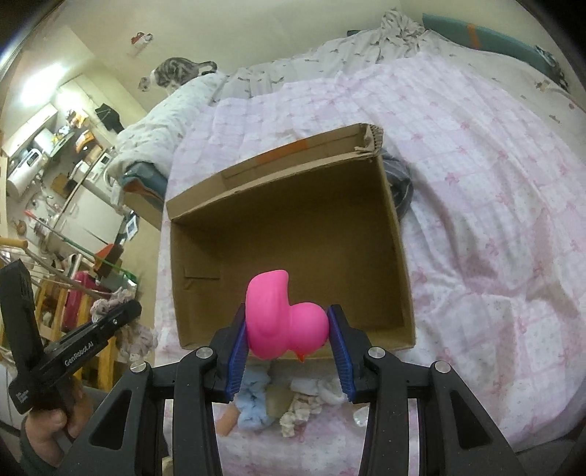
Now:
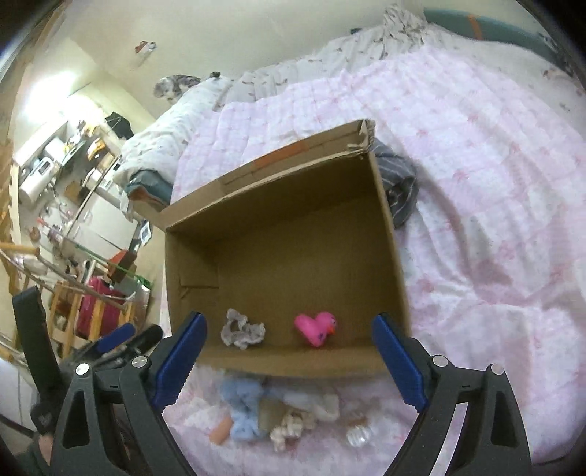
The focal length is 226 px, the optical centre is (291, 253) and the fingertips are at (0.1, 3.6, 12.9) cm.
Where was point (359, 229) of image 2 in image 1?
[361, 226]
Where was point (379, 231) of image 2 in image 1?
[383, 229]
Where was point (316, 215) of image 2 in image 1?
[319, 211]
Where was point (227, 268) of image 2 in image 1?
[229, 260]
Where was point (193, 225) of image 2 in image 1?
[198, 218]
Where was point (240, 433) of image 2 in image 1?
[248, 422]
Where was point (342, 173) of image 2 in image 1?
[349, 174]
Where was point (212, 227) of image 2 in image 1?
[218, 219]
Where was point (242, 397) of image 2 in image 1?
[249, 385]
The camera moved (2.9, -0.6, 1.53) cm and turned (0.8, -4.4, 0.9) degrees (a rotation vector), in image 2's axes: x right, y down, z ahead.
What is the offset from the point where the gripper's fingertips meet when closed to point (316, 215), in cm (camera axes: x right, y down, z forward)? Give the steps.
In image 1: (319, 211)
Lens distortion: small
With the camera's turn undone = (319, 211) rotated by (-0.8, 4.4, -0.9) degrees = (336, 213)
Shift in x = 336 - 316 = 20 px
Pixels from centre = 336 - 291 = 45 px
Depth = (focal length * move right - pixels from centre * move ahead) / shift = (226 * 2.9 - 45 * 1.53) / 20 = (655.4 - 68.85) / 20 = 586.55 / 20 = 29.3 cm
Right of the camera ≈ 3.3 cm
Down from the camera ≈ -5.1 cm
From the fingertips = (right, down, depth) - fingertips = (3.3, -5.1, 29.3) - (0.1, 3.6, 12.9) = (3.2, -8.7, 16.4) cm
Is that point where the fingertips would close? no
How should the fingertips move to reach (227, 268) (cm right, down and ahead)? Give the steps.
In image 1: (229, 260)
Lens distortion: small
With the camera's turn undone = (229, 260) rotated by (-0.8, 4.4, -0.9) degrees = (247, 264)
Shift in x = 247 - 227 = 20 px
Pixels from centre = 247 - 291 = -44 px
Depth = (focal length * move right - pixels from centre * move ahead) / shift = (226 * 2.9 - (-44) * 1.53) / 20 = (655.4 - (-67.32)) / 20 = 722.72 / 20 = 36.1 cm
Right of the camera ≈ -10.5 cm
Down from the camera ≈ 2.4 cm
From the fingertips = (right, down, depth) - fingertips = (-10.5, 2.4, 36.1) - (0.1, 3.6, 12.9) = (-10.6, -1.2, 23.2) cm
Is that point where the fingertips would close? no
